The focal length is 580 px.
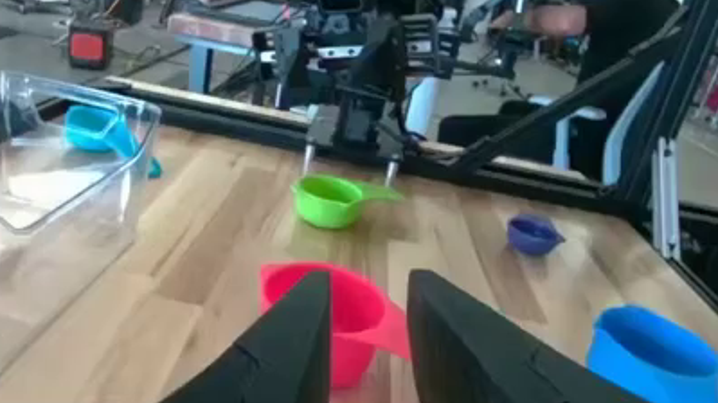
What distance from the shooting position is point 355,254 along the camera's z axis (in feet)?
1.710

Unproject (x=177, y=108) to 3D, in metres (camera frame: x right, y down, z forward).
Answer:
(-0.244, -0.124, 0.766)

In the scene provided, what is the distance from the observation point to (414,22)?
1.811 ft

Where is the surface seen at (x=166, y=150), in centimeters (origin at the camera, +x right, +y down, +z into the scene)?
(-22.3, -5.9, 66.2)

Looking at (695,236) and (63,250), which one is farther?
(695,236)

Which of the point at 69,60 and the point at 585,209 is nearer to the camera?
the point at 585,209

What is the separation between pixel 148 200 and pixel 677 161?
24.42 inches

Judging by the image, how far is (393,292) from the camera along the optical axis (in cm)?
47.5

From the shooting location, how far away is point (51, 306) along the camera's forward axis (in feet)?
1.195

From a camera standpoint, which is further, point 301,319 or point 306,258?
point 306,258

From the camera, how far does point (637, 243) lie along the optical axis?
0.696 meters

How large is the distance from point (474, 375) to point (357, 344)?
0.861 feet

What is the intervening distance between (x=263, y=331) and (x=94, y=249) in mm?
409

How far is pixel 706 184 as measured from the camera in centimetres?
327.6

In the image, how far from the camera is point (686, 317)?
0.545 meters

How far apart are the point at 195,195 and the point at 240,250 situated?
0.115m

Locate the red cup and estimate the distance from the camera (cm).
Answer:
(346, 315), 38.0 cm

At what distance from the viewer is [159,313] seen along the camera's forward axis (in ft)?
1.257
